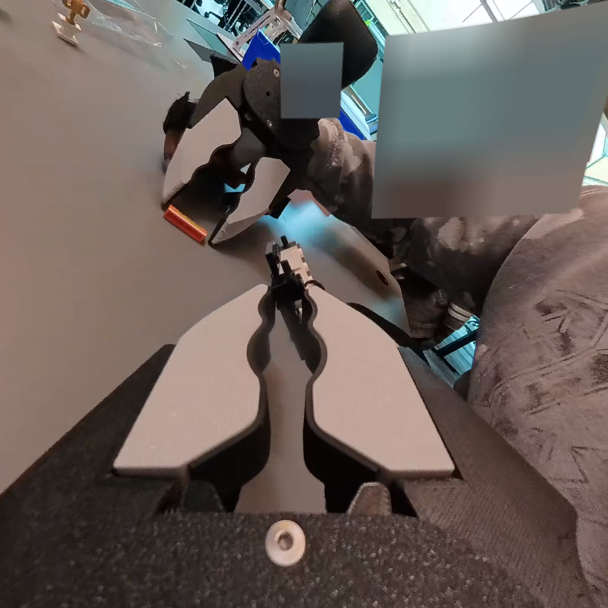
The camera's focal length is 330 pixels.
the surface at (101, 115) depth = 26cm
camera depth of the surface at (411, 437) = 7cm
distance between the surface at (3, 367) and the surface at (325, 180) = 34cm
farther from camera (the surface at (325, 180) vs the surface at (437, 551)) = The surface at (325, 180)
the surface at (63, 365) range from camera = 13cm
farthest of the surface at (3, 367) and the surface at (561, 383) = The surface at (561, 383)
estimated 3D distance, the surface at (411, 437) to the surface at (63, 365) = 14cm
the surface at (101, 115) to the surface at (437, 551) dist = 33cm
